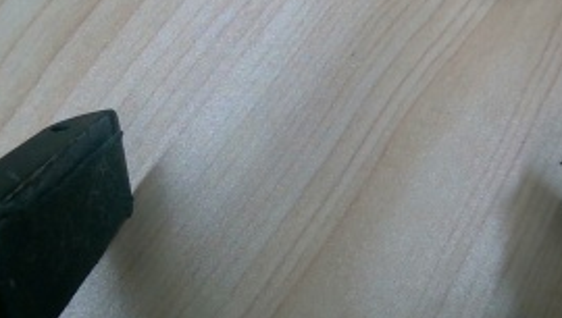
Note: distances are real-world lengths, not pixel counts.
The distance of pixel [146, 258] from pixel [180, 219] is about 1.0cm.
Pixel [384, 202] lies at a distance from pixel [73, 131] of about 6.0cm.
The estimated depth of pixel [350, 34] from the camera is 10.9cm.
